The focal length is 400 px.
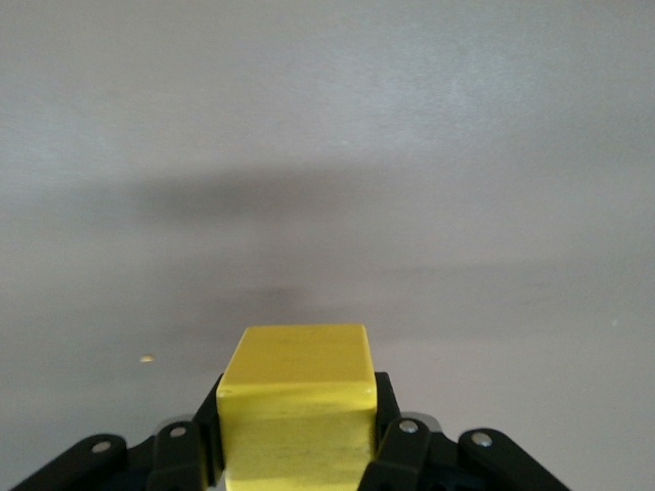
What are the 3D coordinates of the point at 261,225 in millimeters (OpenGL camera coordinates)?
(-42, 13, -246)

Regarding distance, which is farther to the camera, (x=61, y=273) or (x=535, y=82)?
(x=61, y=273)

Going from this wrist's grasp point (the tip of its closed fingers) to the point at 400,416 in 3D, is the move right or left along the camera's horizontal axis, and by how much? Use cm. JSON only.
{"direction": "right", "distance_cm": 3.3}

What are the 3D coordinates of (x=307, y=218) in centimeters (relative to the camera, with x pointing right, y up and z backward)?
(-1.4, 1.8, -24.5)

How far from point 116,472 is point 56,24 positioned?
236 millimetres

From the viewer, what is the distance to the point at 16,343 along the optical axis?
0.27 meters

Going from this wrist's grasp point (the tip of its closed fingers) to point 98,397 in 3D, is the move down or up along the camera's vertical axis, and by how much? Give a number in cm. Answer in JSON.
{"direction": "down", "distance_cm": 4.7}

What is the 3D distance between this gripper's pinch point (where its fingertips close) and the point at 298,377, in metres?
0.04

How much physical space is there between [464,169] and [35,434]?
350 millimetres

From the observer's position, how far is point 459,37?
218 millimetres

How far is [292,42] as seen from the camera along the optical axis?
21.9cm

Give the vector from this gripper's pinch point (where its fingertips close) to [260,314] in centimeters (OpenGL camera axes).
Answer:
(-3.5, 1.5, -9.7)

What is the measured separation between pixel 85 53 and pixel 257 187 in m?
0.12

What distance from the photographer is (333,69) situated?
22.3 centimetres

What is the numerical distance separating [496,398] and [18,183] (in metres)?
0.34

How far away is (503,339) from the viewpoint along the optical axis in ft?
0.86

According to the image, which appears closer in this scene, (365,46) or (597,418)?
(365,46)

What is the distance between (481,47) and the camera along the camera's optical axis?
0.22 m

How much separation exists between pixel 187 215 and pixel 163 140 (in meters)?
0.05

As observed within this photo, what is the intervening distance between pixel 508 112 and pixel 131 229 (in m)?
0.24

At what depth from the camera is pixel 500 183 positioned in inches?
9.37

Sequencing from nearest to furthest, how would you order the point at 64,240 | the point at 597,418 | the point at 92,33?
the point at 92,33, the point at 64,240, the point at 597,418

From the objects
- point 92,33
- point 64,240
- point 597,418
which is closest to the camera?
point 92,33

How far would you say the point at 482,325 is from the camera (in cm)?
26.1

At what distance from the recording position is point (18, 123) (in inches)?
9.10

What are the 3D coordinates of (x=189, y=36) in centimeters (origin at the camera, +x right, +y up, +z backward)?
(-7.8, 11.8, -21.9)
